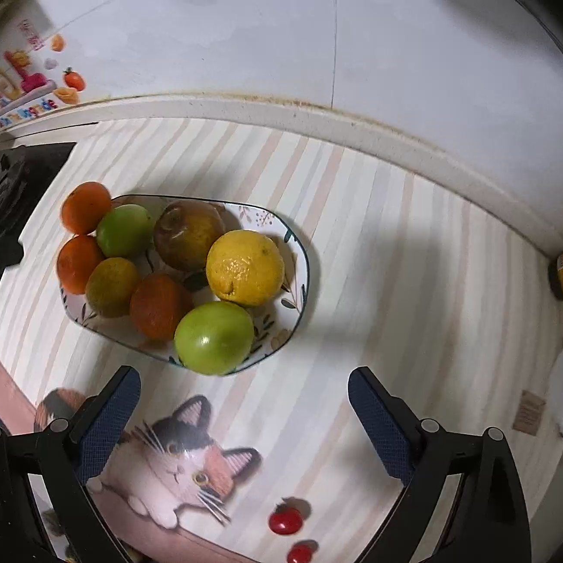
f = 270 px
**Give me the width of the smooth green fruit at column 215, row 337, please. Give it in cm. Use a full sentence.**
Edge to edge, the smooth green fruit at column 215, row 337 spans 5.7 cm.

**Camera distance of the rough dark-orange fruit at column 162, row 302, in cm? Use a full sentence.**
Seen from the camera, the rough dark-orange fruit at column 162, row 302 lies at a depth of 20.1 cm.

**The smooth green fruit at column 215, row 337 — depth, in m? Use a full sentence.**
The smooth green fruit at column 215, row 337 appears at a camera distance of 0.181 m.

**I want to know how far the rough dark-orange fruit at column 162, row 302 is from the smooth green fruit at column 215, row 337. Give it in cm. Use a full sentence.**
Between the rough dark-orange fruit at column 162, row 302 and the smooth green fruit at column 215, row 337, the distance is 5.3 cm.

